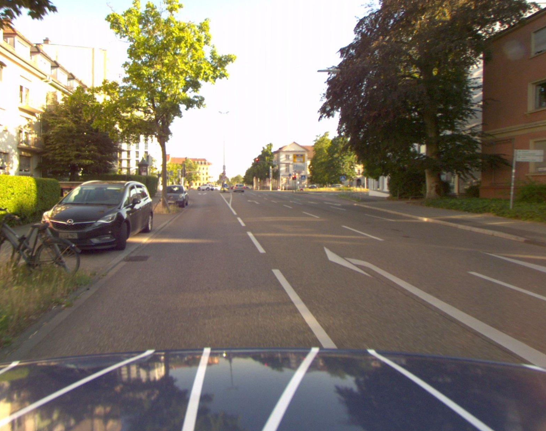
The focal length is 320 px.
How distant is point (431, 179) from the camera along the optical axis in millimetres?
24930

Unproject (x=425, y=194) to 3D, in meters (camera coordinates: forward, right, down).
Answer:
(27.35, 11.08, -1.72)

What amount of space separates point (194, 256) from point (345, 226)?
24.8ft

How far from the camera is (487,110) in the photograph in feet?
81.7

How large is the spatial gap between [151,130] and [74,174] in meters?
12.4

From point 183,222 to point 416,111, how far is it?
19681mm

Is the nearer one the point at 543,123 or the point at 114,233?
the point at 114,233

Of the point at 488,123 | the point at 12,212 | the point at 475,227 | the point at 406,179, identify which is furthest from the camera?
the point at 406,179

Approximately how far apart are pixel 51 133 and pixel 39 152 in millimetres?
2999

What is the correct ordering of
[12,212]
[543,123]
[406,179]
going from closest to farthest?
[12,212] → [543,123] → [406,179]

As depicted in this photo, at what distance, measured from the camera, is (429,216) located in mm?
18461

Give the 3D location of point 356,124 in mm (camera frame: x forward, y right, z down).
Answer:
(23628, 5512, -6452)

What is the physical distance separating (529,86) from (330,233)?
62.0 feet

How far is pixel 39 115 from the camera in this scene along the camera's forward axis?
2184cm

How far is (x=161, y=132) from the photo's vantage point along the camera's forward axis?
61.8 ft

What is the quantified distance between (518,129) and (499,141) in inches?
61.2

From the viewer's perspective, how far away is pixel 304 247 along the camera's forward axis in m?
8.60

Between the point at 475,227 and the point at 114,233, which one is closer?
the point at 114,233

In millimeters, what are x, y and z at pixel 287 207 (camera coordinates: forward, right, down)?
(22342, 700, -561)

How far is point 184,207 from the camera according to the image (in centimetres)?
2057

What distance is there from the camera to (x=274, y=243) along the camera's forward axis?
9081mm

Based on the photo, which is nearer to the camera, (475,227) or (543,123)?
(475,227)

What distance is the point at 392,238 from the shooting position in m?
10.9
